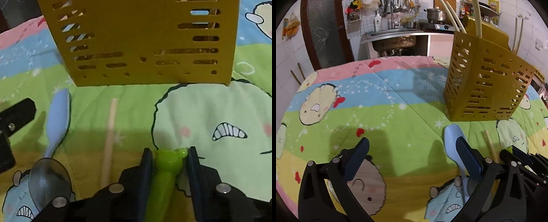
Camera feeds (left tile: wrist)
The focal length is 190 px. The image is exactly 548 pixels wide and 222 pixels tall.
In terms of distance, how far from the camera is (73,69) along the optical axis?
173 mm

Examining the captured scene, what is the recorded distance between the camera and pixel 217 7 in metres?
0.102

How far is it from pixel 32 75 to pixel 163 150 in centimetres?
20.8

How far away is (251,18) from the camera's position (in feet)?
0.628

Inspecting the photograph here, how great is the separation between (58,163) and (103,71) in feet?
0.288

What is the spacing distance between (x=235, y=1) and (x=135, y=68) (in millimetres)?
95

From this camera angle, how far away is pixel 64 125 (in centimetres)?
15.8

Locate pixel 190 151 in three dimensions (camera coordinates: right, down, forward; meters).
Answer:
(0.033, 0.025, 0.110)

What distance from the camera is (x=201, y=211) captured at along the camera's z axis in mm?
66

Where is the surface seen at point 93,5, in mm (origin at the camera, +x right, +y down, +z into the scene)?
(-34, -74, 118)

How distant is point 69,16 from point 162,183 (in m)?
0.137

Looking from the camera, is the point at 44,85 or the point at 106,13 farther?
the point at 44,85

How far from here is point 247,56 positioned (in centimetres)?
16.0

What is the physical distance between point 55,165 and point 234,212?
125 mm

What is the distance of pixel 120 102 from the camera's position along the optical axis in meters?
0.161

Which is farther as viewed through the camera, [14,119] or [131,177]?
[14,119]

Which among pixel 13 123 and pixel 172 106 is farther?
pixel 172 106

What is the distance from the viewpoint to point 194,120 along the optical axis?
133 mm

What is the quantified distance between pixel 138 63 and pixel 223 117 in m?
0.080

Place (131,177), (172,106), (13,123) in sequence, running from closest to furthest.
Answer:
(131,177)
(13,123)
(172,106)

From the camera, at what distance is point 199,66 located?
0.141 meters

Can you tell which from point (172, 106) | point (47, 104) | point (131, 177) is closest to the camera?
point (131, 177)

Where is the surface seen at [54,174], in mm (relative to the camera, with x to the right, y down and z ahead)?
(-64, 49, 131)
